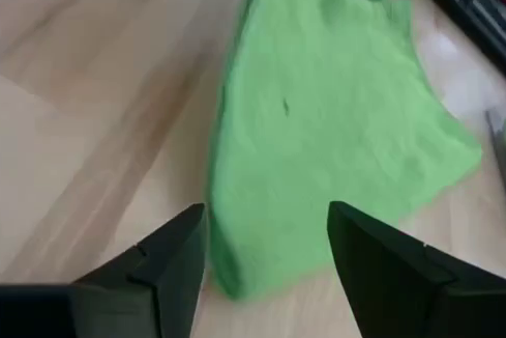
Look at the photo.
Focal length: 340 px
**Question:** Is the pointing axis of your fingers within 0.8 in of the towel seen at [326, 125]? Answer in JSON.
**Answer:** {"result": false}

